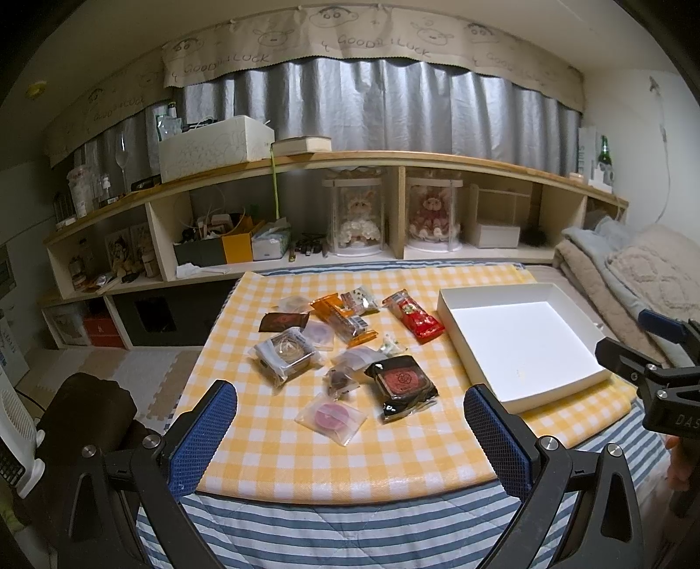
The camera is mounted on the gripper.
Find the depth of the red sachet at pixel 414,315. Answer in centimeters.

~52.6 centimeters

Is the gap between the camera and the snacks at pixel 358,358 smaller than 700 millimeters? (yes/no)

Yes

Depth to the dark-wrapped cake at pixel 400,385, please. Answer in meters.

~0.376 meters

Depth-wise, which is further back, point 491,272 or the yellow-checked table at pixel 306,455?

Point 491,272

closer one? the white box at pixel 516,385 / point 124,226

The white box at pixel 516,385

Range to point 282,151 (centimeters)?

~60.0 centimeters

